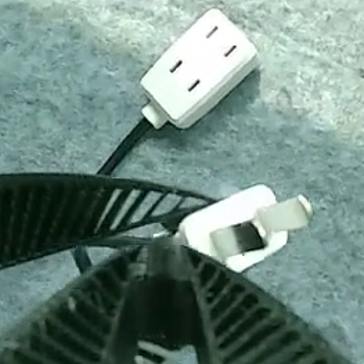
The outlet socket at pixel x=200, y=67: how wide (mm)? Leave out the unit. -> 32
wondering how long the outlet socket at pixel x=200, y=67 is
Give it in mm. Leave out the unit. -> 57
